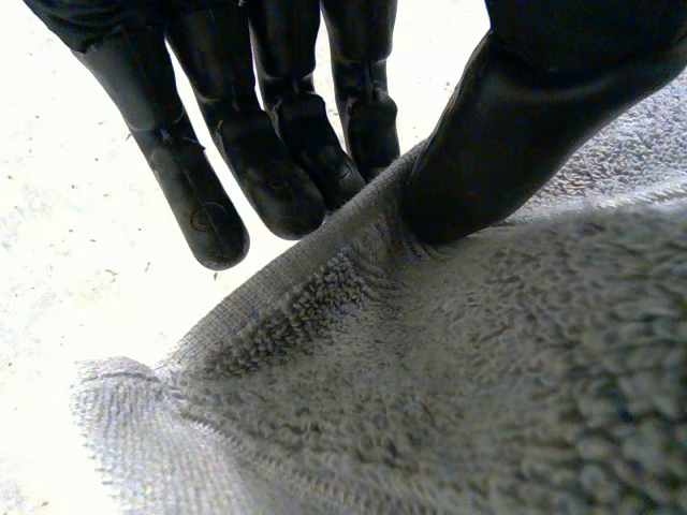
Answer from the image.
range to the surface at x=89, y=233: 40 centimetres.
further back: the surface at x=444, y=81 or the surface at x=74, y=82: The surface at x=444, y=81.
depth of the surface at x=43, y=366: 37 centimetres.
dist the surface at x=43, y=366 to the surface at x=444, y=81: 59 centimetres.
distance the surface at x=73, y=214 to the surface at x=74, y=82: 13 centimetres.
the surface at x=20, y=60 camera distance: 39 centimetres.
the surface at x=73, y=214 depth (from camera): 39 centimetres.
